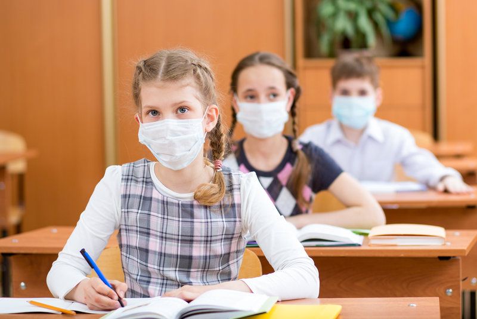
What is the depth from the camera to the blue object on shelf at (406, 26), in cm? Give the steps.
Edges: (391, 36), (420, 14)
True span across the line of sight ≈ 26.6 cm
Span in pixels = sqrt((420 - 391)^2 + (36 - 14)^2) = 36 px
Focal length ≈ 740 px
Distance from the camera = focal length * true span / span in pixels = 740 * 26.6 / 36 = 546.8 cm
